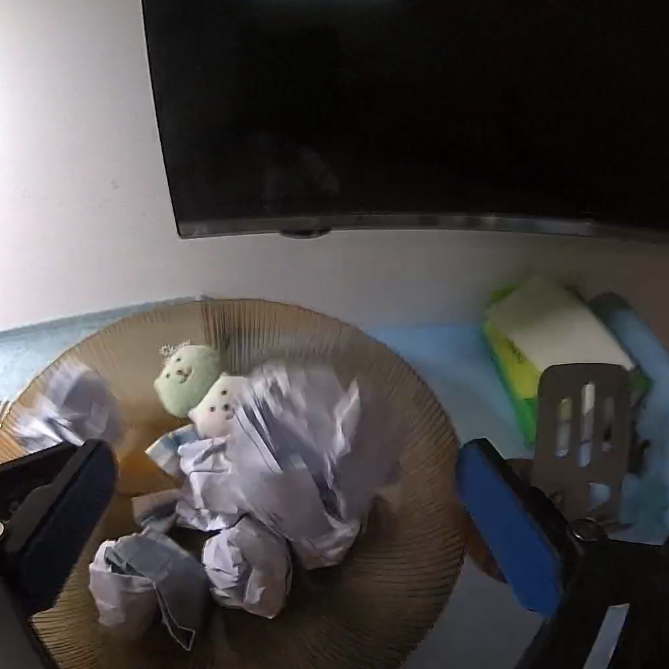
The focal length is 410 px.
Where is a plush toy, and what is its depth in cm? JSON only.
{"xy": [188, 374], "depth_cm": 25.9}
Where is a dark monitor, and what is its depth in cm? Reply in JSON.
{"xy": [542, 43], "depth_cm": 11.2}
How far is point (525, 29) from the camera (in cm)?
10.9
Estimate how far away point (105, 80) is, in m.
0.225
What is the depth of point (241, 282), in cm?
33.0
